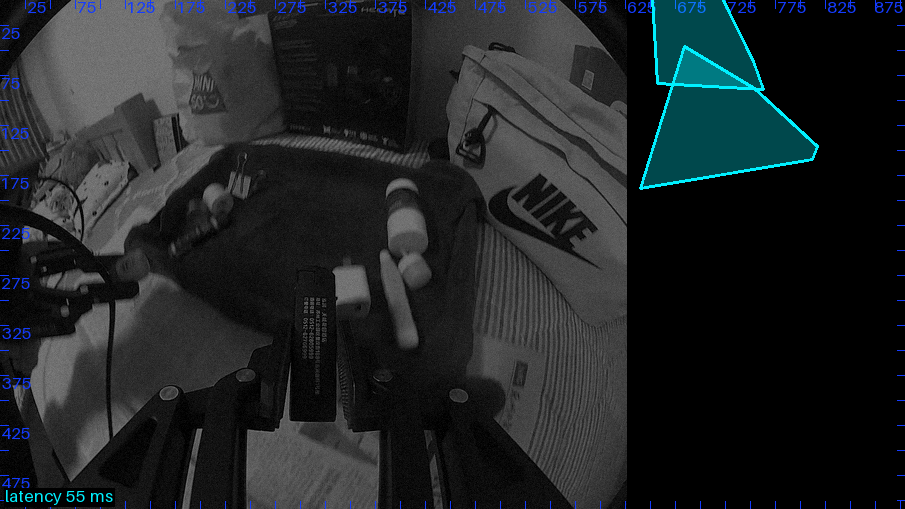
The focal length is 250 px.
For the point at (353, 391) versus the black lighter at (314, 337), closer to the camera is the point at (353, 391).
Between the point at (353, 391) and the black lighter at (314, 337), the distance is four centimetres.
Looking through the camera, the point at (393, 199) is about twenty-three centimetres away.
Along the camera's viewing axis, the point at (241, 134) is forty centimetres out.
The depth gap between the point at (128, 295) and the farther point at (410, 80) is nine centimetres.
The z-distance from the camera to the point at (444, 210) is twenty-four centimetres.
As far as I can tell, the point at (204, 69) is twenty-seven centimetres from the camera.
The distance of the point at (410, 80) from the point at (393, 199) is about eighteen centimetres.
